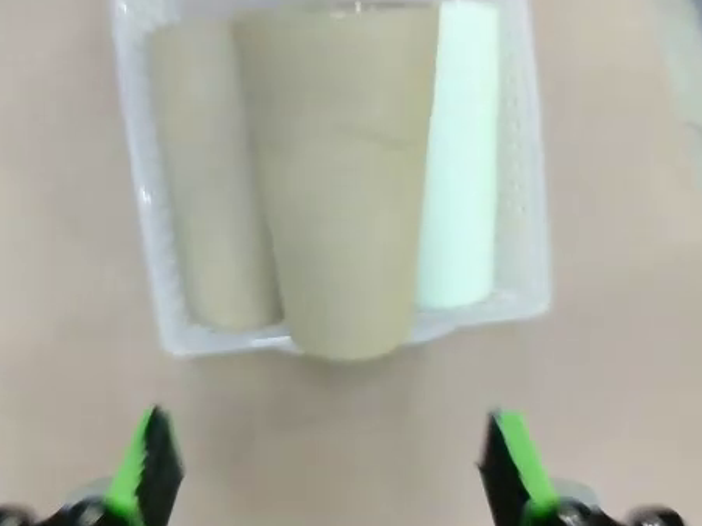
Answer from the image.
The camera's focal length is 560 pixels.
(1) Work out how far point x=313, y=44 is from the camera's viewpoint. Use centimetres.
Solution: Somewhere near 19cm.
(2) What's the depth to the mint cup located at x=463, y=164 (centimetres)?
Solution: I'd estimate 28cm.
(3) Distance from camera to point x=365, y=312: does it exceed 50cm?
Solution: no
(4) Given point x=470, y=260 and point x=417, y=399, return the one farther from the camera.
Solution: The farther one is point x=417, y=399.
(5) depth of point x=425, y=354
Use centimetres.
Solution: 36cm or so.
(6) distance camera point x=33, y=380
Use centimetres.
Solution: Close to 33cm.
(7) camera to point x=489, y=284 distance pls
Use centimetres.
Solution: Somewhere near 31cm.
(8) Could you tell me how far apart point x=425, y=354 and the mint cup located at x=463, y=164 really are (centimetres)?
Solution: The distance is about 14cm.
